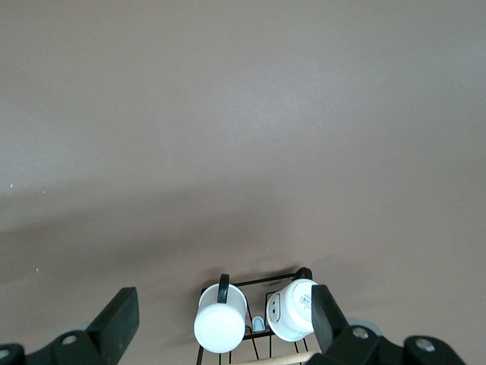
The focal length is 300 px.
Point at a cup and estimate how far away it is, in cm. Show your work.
Location: (222, 313)
Endpoints: (199, 308), (245, 319)
Size in the image = √((245 − 199)² + (319 − 308)²) = 47 px
Actual size ≈ 8.1 cm
Distance from the camera = focal length × actual size ÷ size in the image = 300 × 8.1 ÷ 47 = 51.7 cm
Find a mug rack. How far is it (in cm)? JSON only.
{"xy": [304, 273], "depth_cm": 59.0}
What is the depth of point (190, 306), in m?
0.644
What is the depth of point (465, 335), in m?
0.668
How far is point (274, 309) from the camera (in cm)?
55.1
